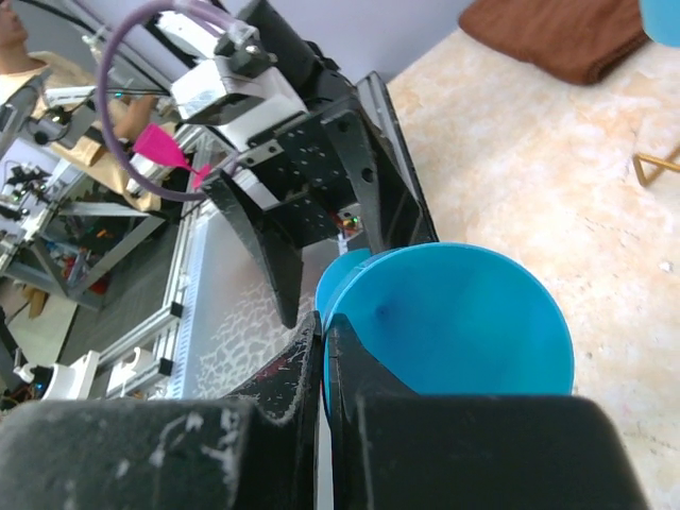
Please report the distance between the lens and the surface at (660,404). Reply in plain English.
Approximately 11.1 inches.
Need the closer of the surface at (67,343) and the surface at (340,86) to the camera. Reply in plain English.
I'd say the surface at (340,86).
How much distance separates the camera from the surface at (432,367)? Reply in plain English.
That's 6.4 inches.
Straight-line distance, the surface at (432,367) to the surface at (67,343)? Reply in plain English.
approx 175.1 inches
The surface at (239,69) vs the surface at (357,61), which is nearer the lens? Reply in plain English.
The surface at (239,69).
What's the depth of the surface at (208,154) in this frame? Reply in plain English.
About 45.4 inches from the camera.
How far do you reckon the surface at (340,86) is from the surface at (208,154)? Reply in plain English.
It comes to 35.8 inches.
